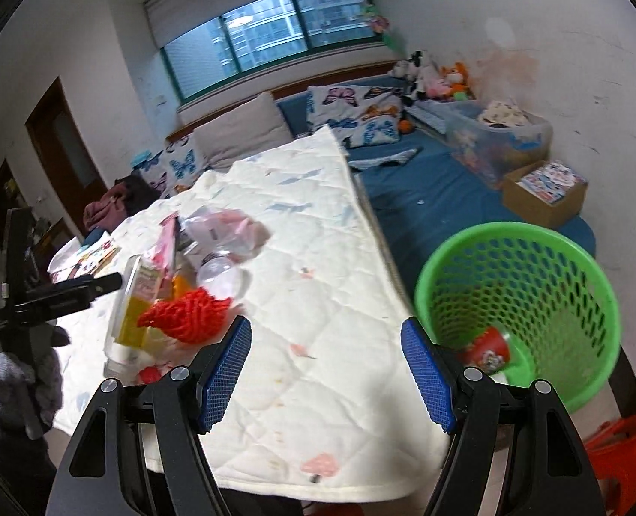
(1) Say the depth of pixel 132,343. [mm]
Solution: 240
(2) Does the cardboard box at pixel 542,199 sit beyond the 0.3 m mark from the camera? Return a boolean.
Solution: true
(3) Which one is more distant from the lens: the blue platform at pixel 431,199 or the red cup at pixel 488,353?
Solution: blue platform
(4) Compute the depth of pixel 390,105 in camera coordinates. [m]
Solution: 1.380
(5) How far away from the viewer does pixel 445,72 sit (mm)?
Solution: 1045
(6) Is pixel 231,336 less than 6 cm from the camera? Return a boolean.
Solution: false
